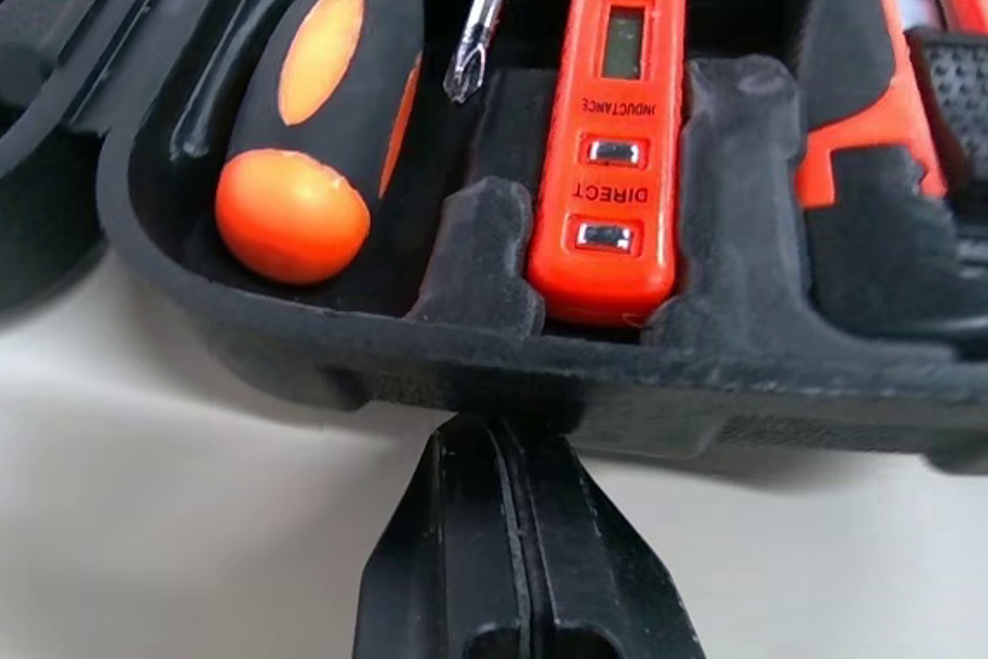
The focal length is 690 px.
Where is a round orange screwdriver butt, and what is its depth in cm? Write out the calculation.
Pixel: (291, 215)
Opposite edges: (218, 182), (357, 251)
Size in the image = sqrt((357 - 218)^2 + (251 - 182)^2) = 155 px
Physical size ≈ 2.2 cm
Depth = focal length * physical size / size in the image = 690 * 2.2 / 155 = 9.8 cm
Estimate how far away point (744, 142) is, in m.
0.096
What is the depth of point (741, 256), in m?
0.087
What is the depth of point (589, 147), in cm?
9.5
